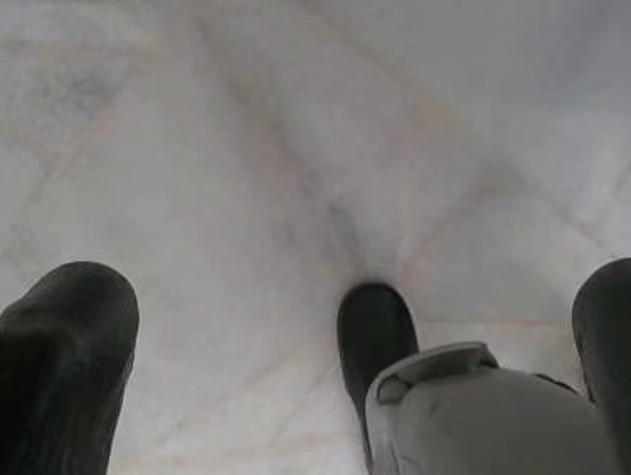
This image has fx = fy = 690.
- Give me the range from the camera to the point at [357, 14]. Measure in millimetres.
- Roughly 588 mm.
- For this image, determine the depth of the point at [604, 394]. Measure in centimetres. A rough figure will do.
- Roughly 9 cm.
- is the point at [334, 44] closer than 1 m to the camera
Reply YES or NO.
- YES.
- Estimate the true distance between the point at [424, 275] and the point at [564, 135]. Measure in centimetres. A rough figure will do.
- Roughly 17 cm.
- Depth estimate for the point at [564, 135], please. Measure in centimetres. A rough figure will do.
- Roughly 60 cm.
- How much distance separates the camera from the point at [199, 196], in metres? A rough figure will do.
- Roughly 0.59 m.
